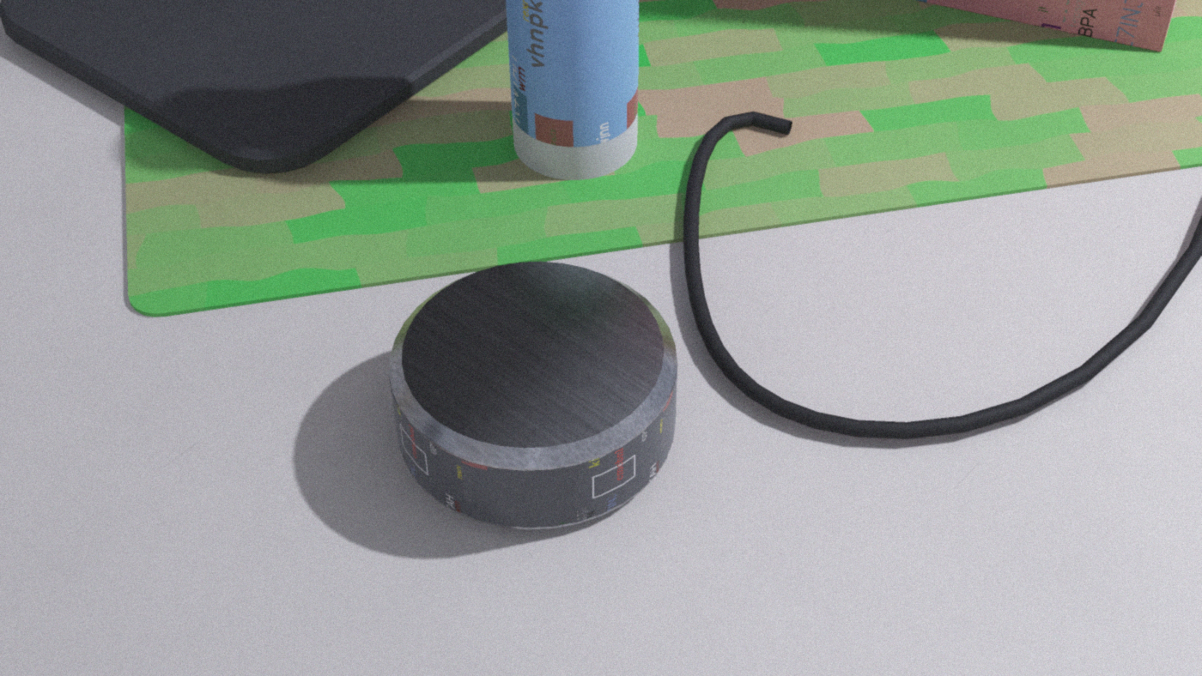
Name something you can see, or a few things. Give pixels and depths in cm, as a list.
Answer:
- can [534,395]: 49.5 cm

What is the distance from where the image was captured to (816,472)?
0.520 m

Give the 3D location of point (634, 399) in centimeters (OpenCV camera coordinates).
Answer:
(0.9, 1.8, 49.3)

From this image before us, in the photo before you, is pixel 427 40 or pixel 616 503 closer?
pixel 616 503

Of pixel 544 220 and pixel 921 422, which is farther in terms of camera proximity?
pixel 544 220

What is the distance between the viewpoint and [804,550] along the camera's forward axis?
49.9 centimetres

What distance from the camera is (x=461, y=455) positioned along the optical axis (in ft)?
1.588

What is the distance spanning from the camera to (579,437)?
1.586 ft

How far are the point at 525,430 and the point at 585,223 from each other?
0.131m

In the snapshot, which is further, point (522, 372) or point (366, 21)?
point (366, 21)

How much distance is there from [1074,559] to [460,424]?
0.589ft

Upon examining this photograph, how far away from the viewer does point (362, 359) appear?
0.554 meters

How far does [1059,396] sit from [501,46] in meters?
0.262

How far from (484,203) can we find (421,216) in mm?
22

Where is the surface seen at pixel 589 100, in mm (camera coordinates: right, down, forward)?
(-4, -81, 591)

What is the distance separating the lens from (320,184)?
614mm

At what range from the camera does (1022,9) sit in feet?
2.219

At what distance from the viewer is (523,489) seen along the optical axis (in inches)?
19.17
